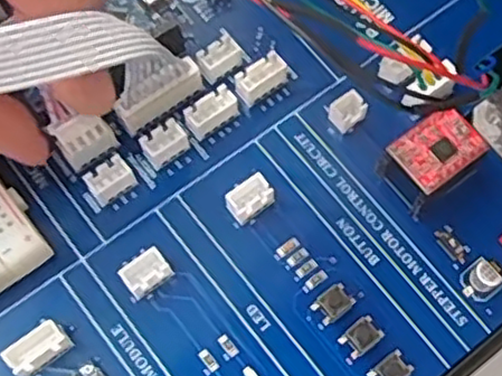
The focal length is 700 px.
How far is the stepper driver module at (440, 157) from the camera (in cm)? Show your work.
Edges: (391, 188), (472, 124)
Actual size ~ 2.5 cm
Size in pixels = sqrt((472 - 391)**2 + (188 - 124)**2) = 103 px
Distance from the camera = focal length * actual size / size in pixels = 700 * 2.5 / 103 = 17.0 cm
